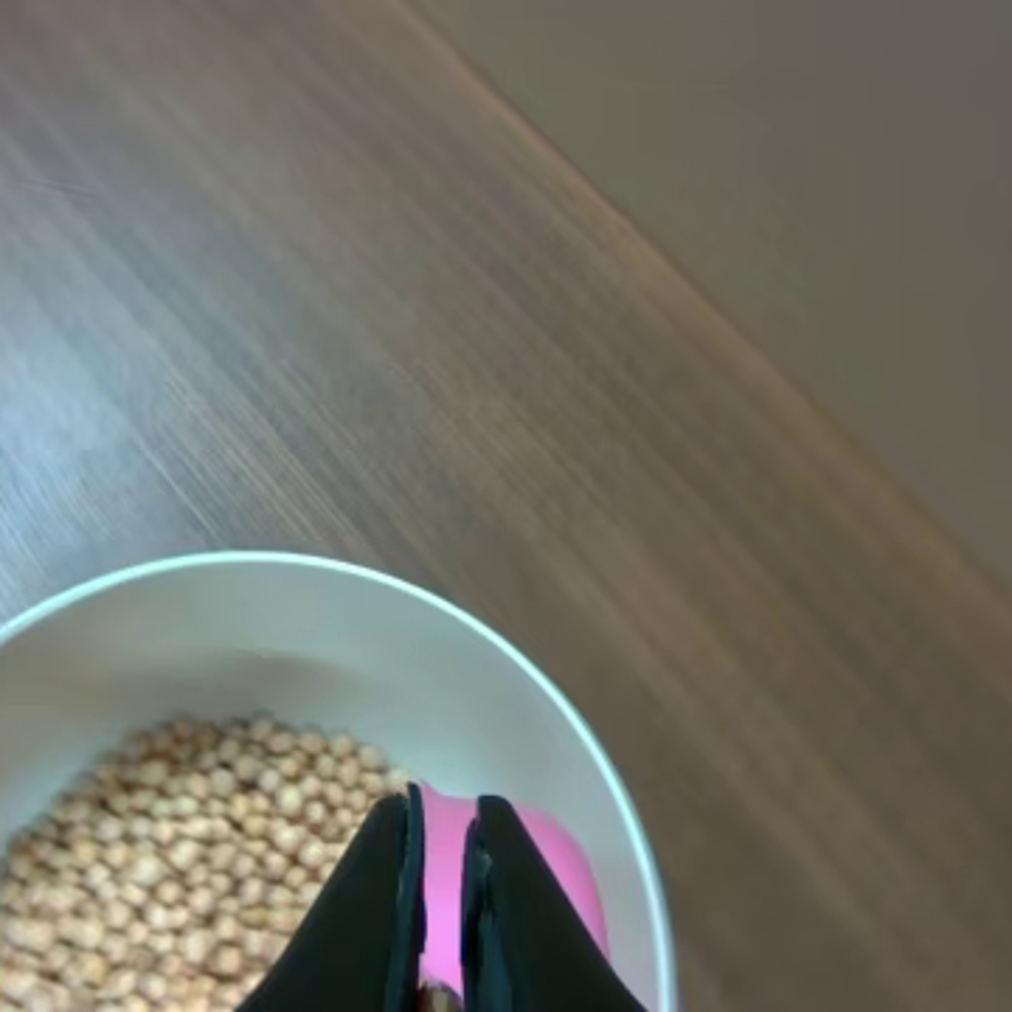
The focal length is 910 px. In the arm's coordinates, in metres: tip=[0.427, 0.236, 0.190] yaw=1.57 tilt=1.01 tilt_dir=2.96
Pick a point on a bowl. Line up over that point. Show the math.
Bowl: at (226, 633)
Spot straight below the gripper: (255, 984)
Gap right in the image ≈ -0.023 m
Gap up in the image ≈ 0.072 m
Image right, in the arm's axes = (cos(yaw), sin(yaw)) = (cos(1.57), sin(1.57)) = (0.001, 1.000)
Image up, in the arm's axes = (-sin(yaw), cos(yaw)) = (-1.000, 0.001)
Move = gap right · image right + gap up · image up = -0.023 · (0.001, 1.000) + 0.072 · (-1.000, 0.001) = (-0.072, -0.023) m
New position = tip + move = (0.427, 0.236) + (-0.072, -0.023) = (0.355, 0.213) m
Distance to move = √((-0.072)² + (-0.023)²) = 0.076 m
Already lined up (within 0.02 m)? 0.076 ≥ 0.02, so no
